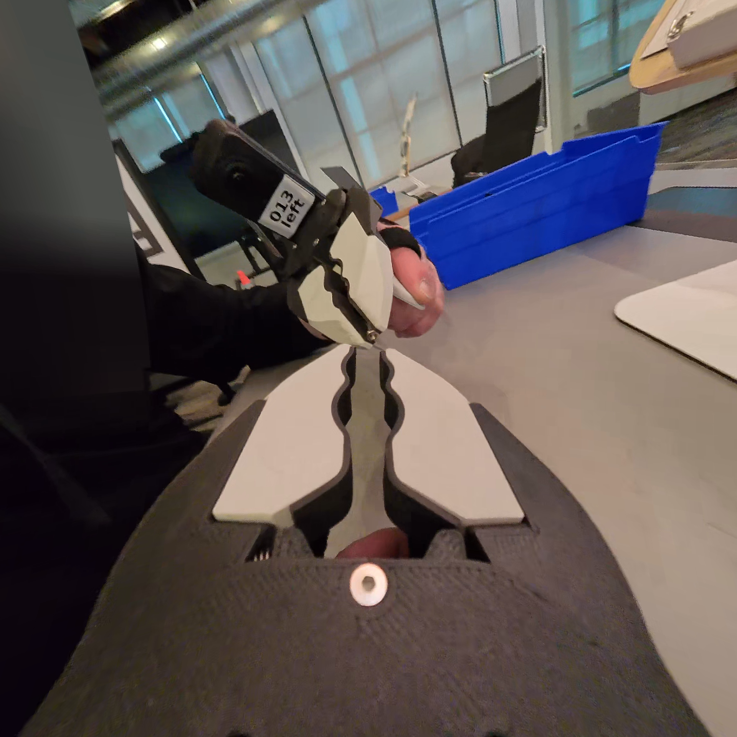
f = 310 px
real distance the spot at (497, 60) to the spot at (90, 411): 5889 mm
estimated depth of the spot at (497, 60): 4057 mm
closer one (the spot at (90, 411), the spot at (225, 147)): The spot at (225, 147)
shallower of the spot at (244, 241) and the spot at (14, 640): The spot at (14, 640)
the spot at (516, 406) depth value: 229 mm
